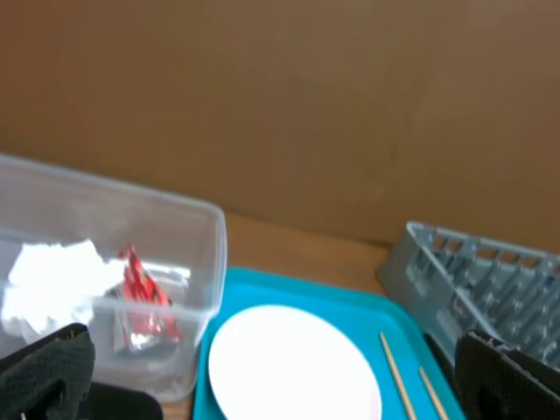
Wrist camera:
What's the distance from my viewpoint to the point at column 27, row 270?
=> 38 centimetres or so.
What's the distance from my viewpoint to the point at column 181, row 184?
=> 65 centimetres or so.
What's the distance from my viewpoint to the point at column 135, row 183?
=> 64 centimetres or so.
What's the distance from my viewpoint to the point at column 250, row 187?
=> 66 centimetres or so.
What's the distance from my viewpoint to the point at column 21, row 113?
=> 57 centimetres or so.
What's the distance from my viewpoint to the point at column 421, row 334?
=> 53 centimetres or so.
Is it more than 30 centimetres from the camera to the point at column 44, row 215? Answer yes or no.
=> Yes
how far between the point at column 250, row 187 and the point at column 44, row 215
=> Somewhere around 32 centimetres.
